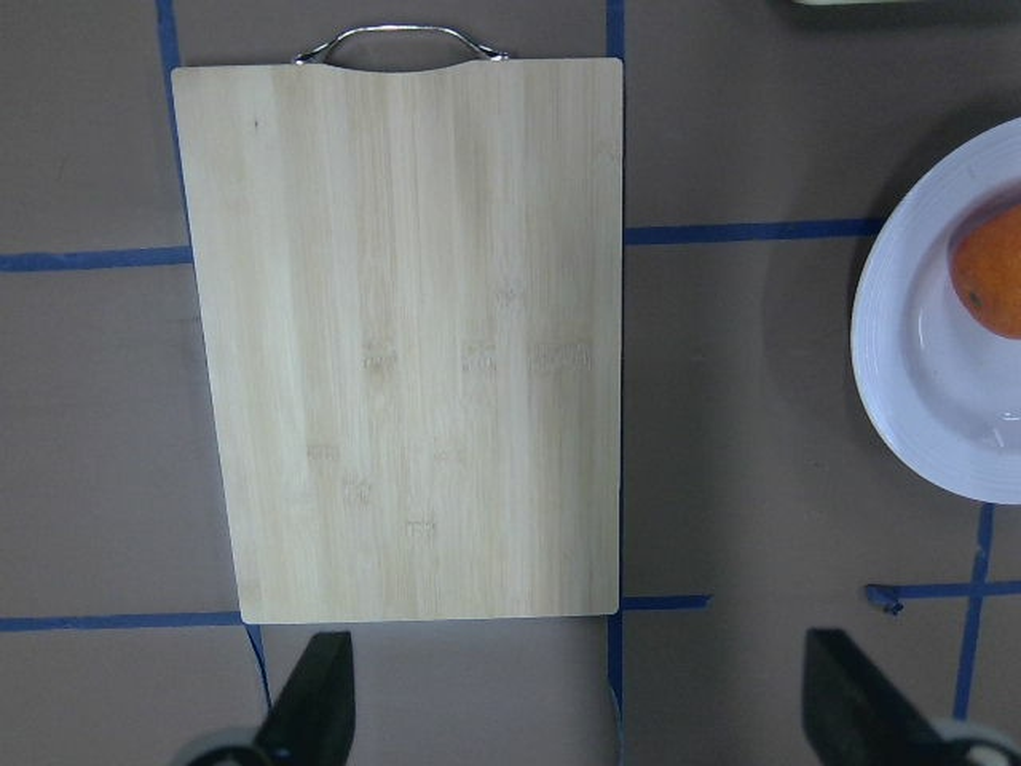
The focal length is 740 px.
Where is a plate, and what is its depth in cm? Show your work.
Position in the image: (937, 379)
Edges: (935, 166), (935, 482)
Size in pixels = 482 - 166 = 316 px
True size ≈ 17.9 cm
Distance from the camera = focal length · true size / size in pixels = 740 · 17.9 / 316 = 41.9 cm
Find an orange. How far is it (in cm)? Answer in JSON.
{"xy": [986, 259], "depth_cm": 39.0}
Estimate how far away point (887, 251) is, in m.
0.40
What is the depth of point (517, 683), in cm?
50.1
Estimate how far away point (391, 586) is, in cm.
47.0
